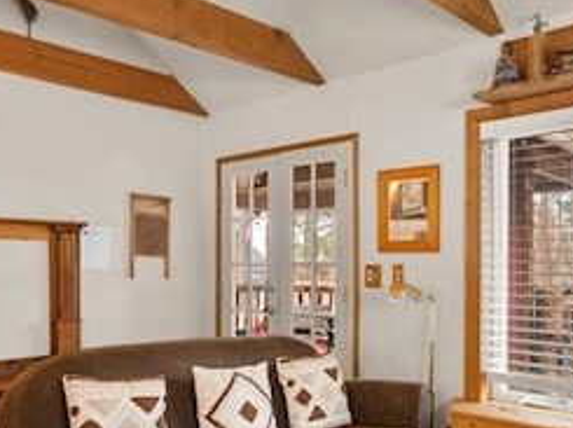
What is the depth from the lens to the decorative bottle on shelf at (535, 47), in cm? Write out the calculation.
Opposite edges: (538, 12), (536, 80)
True size across the line of sight ≈ 33.7 cm
Size in the image = √((538 - 536)² + (80 - 12)²) = 68 px
Focal length ≈ 660 px
Distance from the camera = focal length × true size / size in the image = 660 × 33.7 / 68 = 327.1 cm
